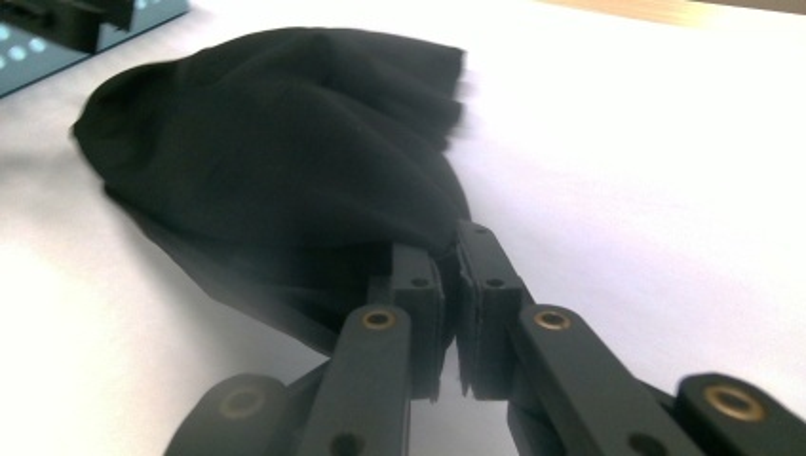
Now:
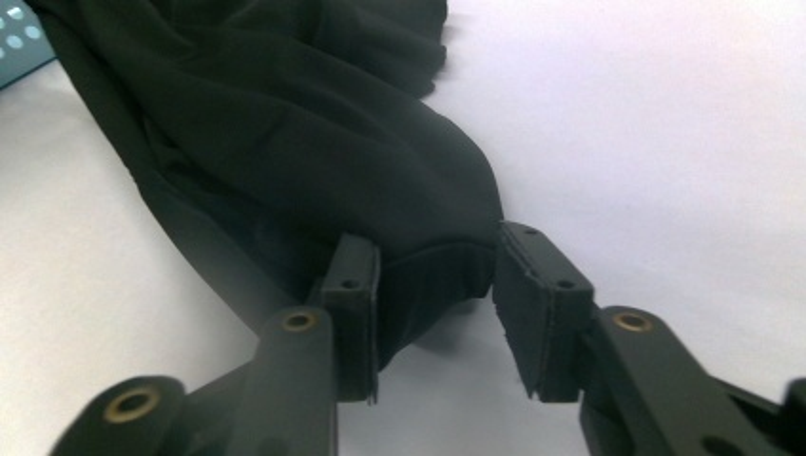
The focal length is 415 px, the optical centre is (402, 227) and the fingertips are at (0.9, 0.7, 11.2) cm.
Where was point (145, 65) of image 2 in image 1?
[170, 114]
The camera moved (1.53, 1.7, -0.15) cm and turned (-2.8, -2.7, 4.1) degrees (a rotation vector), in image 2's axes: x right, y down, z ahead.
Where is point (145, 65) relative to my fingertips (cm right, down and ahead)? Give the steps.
Match in image 1: (170, 114)
Lens distortion: small
Without the rotation = (170, 114) rotated by (2.8, 2.7, -4.1) degrees = (184, 111)
Parallax in y = 111 − 65 = 46 px
Pixels from centre = 111 − 227 = -116 px
Depth = (focal length × move down − pixels from centre × move ahead) ÷ parallax = (415 × 1.7 − (-116) × (-0.15)) ÷ 46 = (705.5 − 17.4) ÷ 46 = 688.1 ÷ 46 = 15.0 cm
Right of the camera = (x − centre x) × depth ÷ focal length = (145 − 402) × 15.0 ÷ 415 = -9.3 cm
Down from the camera = (y − centre y) × depth ÷ focal length = (65 − 227) × 15.0 ÷ 415 = -5.9 cm
From the fingertips = (right, down, depth) − fingertips = (-9.3, -5.9, 15.0) − (0.9, 0.7, 11.2) = (-10.2, -6.6, 3.8) cm
Between the fingers? no
